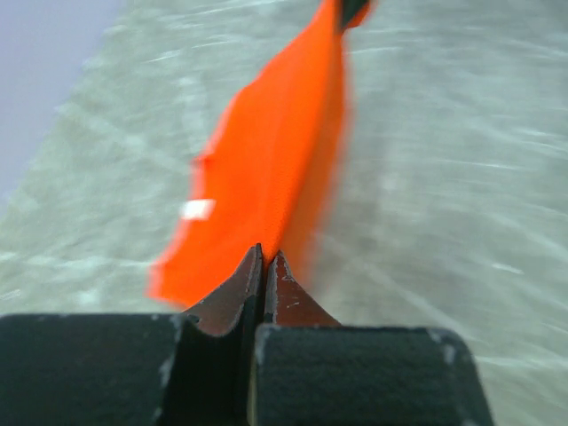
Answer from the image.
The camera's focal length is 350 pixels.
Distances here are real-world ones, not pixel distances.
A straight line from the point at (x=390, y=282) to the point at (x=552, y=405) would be 16.7 centimeters long.
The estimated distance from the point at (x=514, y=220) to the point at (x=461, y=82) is 18.6 centimeters.
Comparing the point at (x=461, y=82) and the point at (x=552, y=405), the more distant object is the point at (x=461, y=82).
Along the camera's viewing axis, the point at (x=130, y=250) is 42.0 centimeters out.
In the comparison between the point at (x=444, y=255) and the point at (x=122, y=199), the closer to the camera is the point at (x=444, y=255).
